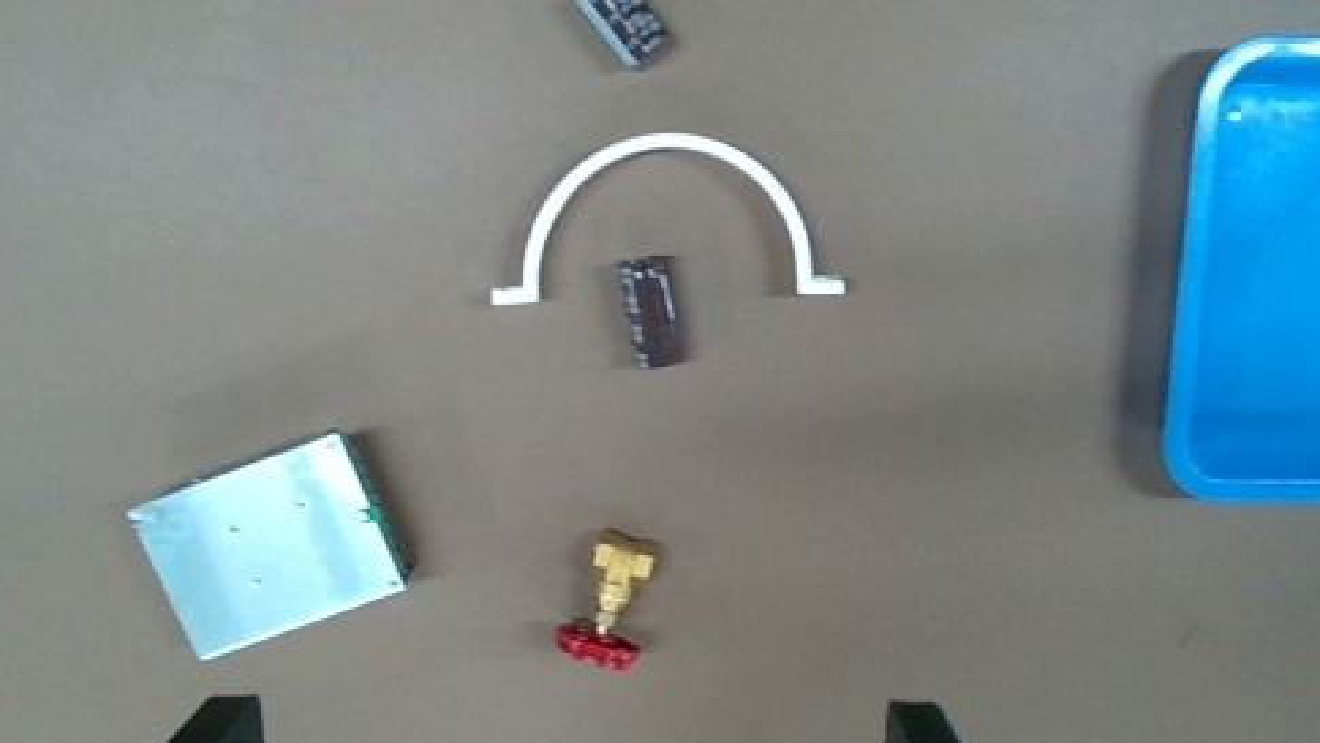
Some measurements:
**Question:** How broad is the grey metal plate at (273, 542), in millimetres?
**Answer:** I'd say 132 mm.

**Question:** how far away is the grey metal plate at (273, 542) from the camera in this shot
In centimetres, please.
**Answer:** Looks like 59.8 cm.

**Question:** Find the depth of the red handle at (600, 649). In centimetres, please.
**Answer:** Close to 61.5 cm.

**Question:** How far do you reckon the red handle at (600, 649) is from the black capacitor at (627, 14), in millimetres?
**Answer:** Around 358 mm.

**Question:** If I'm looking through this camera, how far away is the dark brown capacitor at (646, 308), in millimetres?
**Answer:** I'd say 596 mm.

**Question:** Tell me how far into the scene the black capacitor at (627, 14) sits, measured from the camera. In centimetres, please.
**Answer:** Its depth is about 56.5 cm.

